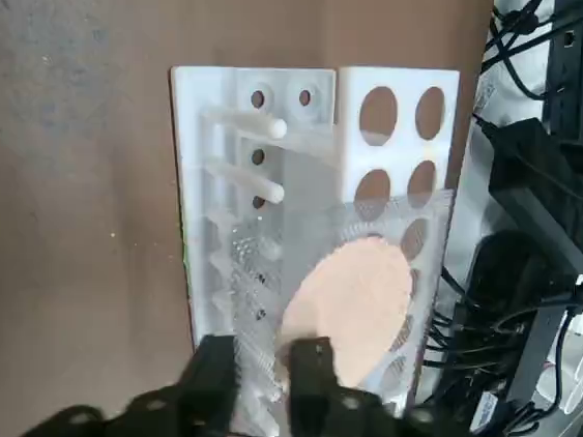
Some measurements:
[request] Guess how far the rack at pixel 311,230 is from the lens. Give it in centimeters.
[reply] 16.8 centimeters
[request] Guess how far the surface at 391,392 is from the lens. Give it in centimeters.
[reply] 23.1 centimeters
[request] Guess how far the surface at 70,330 is from the lens. Give it in centimeters.
[reply] 21.1 centimeters
[request] Guess how far the surface at 478,62 is from the lens. Give it in centimeters.
[reply] 34.1 centimeters
